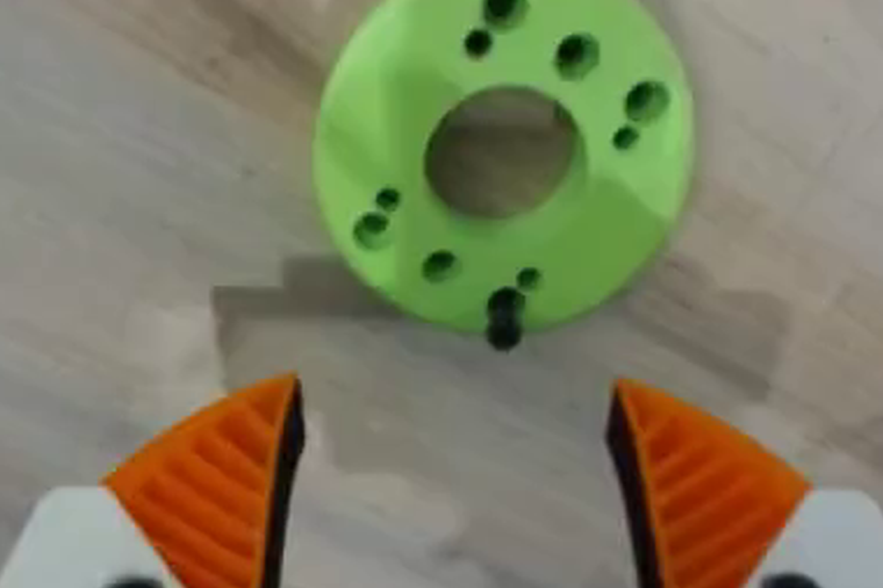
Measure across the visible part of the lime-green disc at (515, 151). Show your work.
Real size ~ 8.6 cm
Edge pixels: (314, 151), (691, 151)
Size in the image = 691 - 314 = 377 px
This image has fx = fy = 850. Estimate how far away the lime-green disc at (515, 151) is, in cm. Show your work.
Distance from the camera = focal length * real size / size in the image = 850 * 8.6 / 377 = 19.4 cm
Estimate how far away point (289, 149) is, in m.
0.211
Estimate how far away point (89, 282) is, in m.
0.228
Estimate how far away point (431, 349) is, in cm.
24.1
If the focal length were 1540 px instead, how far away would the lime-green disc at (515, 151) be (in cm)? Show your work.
Distance from the camera = focal length * real size / size in the image = 1540 * 8.6 / 377 = 35.1 cm
